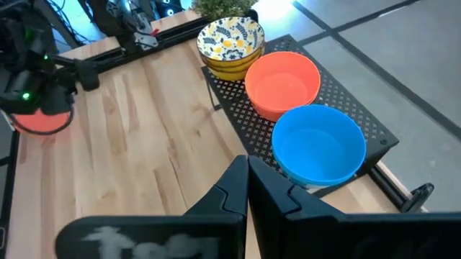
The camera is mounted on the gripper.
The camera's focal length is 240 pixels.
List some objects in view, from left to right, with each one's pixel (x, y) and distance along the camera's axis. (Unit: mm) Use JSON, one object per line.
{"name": "yellow patterned bowl", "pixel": [234, 41], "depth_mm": 462}
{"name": "black perforated metal rack", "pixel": [254, 132], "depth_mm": 399}
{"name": "orange bowl", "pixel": [278, 83], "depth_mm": 427}
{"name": "blue bowl", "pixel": [316, 146], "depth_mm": 348}

